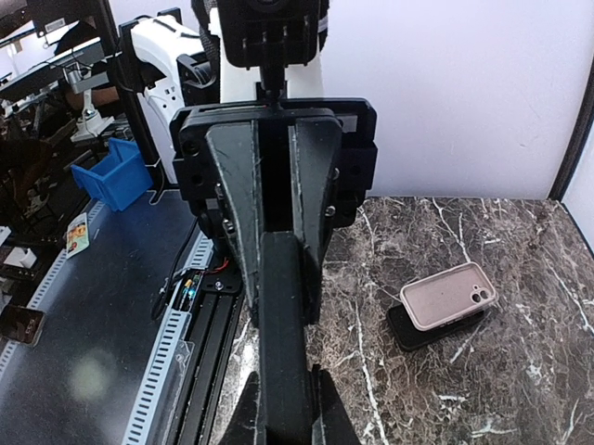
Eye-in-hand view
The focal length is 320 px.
1. What distance separates the point at (445,116) from the camera?
(A) 561 mm
(B) 340 mm
(C) 924 mm
(A)
2. What distance separates the point at (303,285) from the camera?
(A) 71 mm
(B) 145 mm
(C) 101 mm
(C)
3. What distance separates the point at (246,105) from the camera?
(A) 309 mm
(B) 146 mm
(B)
4. What distance separates the point at (424,60) from the camera?
(A) 496 mm
(B) 339 mm
(A)
5. What distance separates the point at (84,284) from the camera?
(A) 4619 mm
(B) 1130 mm
(C) 2285 mm
(D) 559 mm
(D)
6. What distance separates the point at (321,136) from the camera?
(A) 124 mm
(B) 236 mm
(C) 66 mm
(D) 35 mm
(A)
7. Depth estimate for the point at (409,341), please.
(A) 405 mm
(B) 214 mm
(A)
